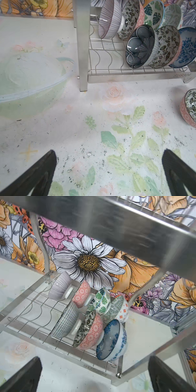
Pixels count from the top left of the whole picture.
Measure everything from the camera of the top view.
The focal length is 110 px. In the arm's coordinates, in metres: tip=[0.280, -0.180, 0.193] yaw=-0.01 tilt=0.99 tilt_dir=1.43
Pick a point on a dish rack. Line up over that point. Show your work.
Dish rack: pixel (82, 50)
Spot straight below the gripper: (93, 160)
Error right in the picture: about -0.039 m
Error up in the picture: about 0.162 m
Picture right, in the arm's axes = (cos(yaw), sin(yaw)) = (cos(-0.01), sin(-0.01)) = (1.000, -0.010)
Picture up, in the arm's axes = (-sin(yaw), cos(yaw)) = (0.010, 1.000)
Move = error right * picture right + error up * picture up = -0.039 * (1.000, -0.010) + 0.162 * (0.010, 1.000) = (-0.037, 0.162) m
New position = tip + move = (0.280, -0.180) + (-0.037, 0.162) = (0.243, -0.018) m
Distance to move = sqrt((-0.037)^2 + 0.162^2) = 0.166 m
Already lined up (within 0.02 m)? 0.166 >= 0.02, so no
